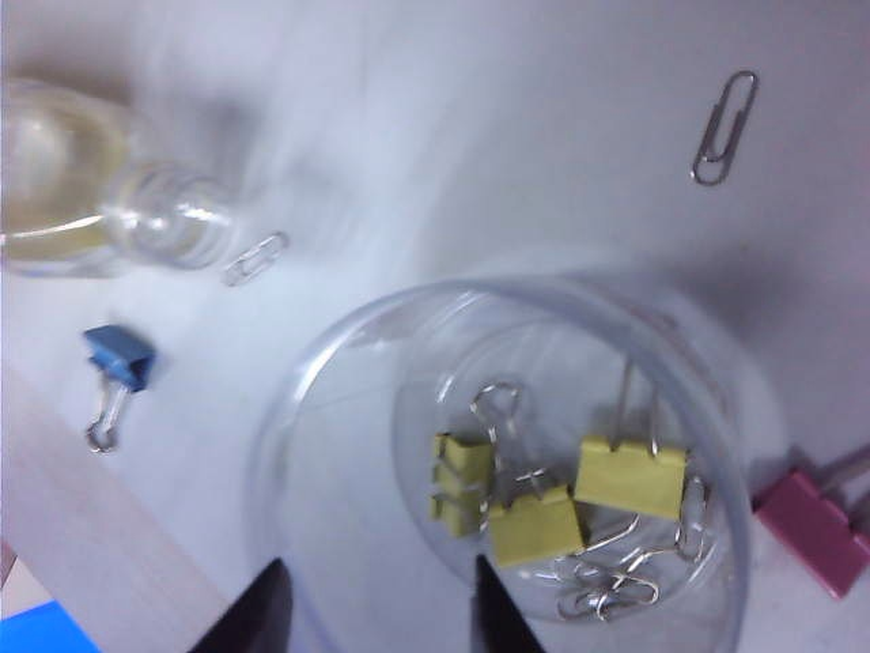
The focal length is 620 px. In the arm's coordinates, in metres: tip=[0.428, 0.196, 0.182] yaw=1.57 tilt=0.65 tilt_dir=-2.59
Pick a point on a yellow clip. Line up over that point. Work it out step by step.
Yellow clip: at (630, 479)
Spot straight below the gripper: (531, 452)
Error right in the picture ≈ 0.029 m
Error up in the picture ≈ -0.002 m
Picture right, in the arm's axes = (cos(yaw), sin(yaw)) = (cos(1.57), sin(1.57)) = (0.001, 1.000)
Picture up, in the arm's axes = (-sin(yaw), cos(yaw)) = (-1.000, 0.001)
Move = error right × picture right + error up × picture up = 0.029 × (0.001, 1.000) + (-0.002) × (-1.000, 0.001) = (0.002, 0.029) m
Target = tip + move = (0.428, 0.196) + (0.002, 0.029) = (0.430, 0.225) m
Length of the move = √(0.002² + 0.029²) = 0.029 m
Lined up before the move (within 0.02 m)? 0.029 ≥ 0.02, so no
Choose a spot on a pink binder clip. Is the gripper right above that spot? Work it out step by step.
Pink binder clip: at (805, 520)
Spot straight below the gripper: (531, 452)
Error right in the picture ≈ 0.069 m
Error up in the picture ≈ -0.008 m
Picture right, in the arm's axes = (cos(yaw), sin(yaw)) = (cos(1.57), sin(1.57)) = (0.001, 1.000)
Picture up, in the arm's axes = (-sin(yaw), cos(yaw)) = (-1.000, 0.001)
Move = error right × picture right + error up × picture up = 0.069 × (0.001, 1.000) + (-0.008) × (-1.000, 0.001) = (0.008, 0.069) m
Target = tip + move = (0.428, 0.196) + (0.008, 0.069) = (0.436, 0.265) m
Length of the move = √(0.008² + 0.069²) = 0.069 m
Lined up (within 0.02 m)? 0.069 ≥ 0.02, so no
